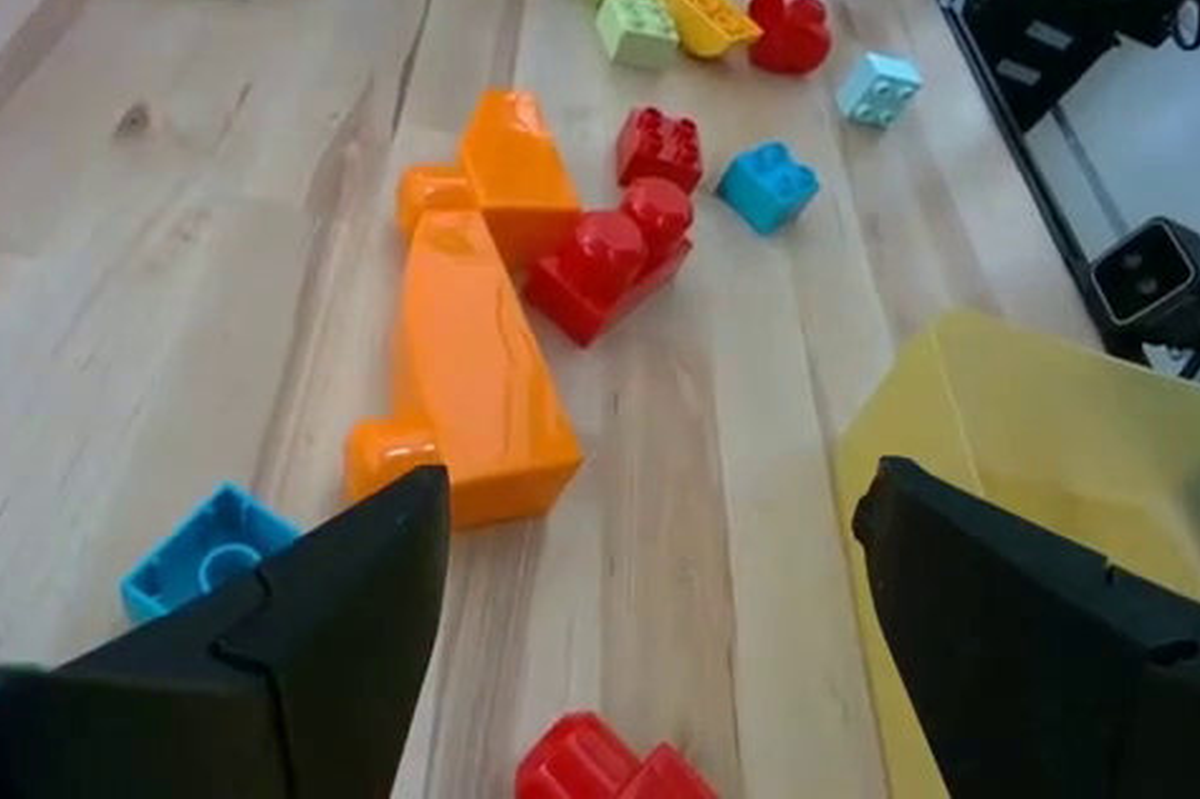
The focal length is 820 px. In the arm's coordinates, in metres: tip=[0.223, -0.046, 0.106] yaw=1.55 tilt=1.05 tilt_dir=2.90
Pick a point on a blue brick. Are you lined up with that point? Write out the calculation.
Blue brick: at (198, 567)
Spot straight below the gripper: (449, 721)
Error right in the picture ~ -0.064 m
Error up in the picture ~ 0.023 m
Picture right, in the arm's axes = (cos(yaw), sin(yaw)) = (cos(1.55), sin(1.55)) = (0.021, 1.000)
Picture up, in the arm's axes = (-sin(yaw), cos(yaw)) = (-1.000, 0.021)
Move = error right * picture right + error up * picture up = -0.064 * (0.021, 1.000) + 0.023 * (-1.000, 0.021) = (-0.024, -0.064) m
New position = tip + move = (0.223, -0.046) + (-0.024, -0.064) = (0.199, -0.110) m
Distance to move = sqrt((-0.024)**2 + (-0.064)**2) = 0.068 m
Lined up (within 0.02 m)? 0.068 >= 0.02, so no
